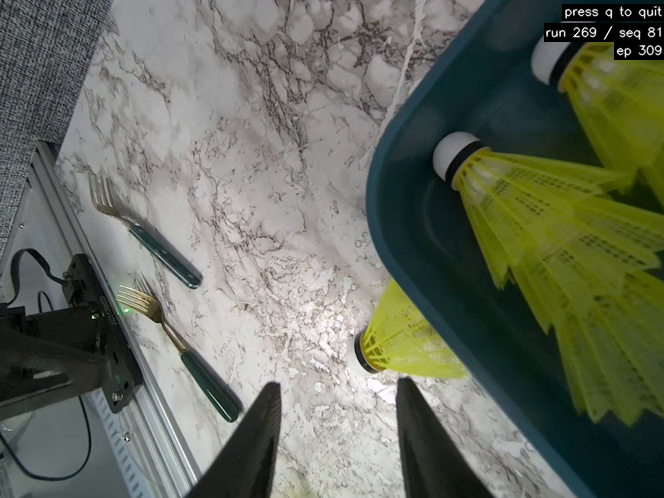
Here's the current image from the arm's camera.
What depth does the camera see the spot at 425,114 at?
The camera is 5.0 in from the spot at 425,114.
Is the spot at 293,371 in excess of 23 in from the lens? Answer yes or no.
No.
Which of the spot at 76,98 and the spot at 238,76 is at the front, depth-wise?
The spot at 238,76, by the look of it.
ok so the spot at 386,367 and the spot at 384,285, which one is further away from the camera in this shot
Probably the spot at 384,285.
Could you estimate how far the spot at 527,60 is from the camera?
Estimated at 5.6 in.
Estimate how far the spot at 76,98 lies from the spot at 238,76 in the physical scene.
Just about 15.4 in.
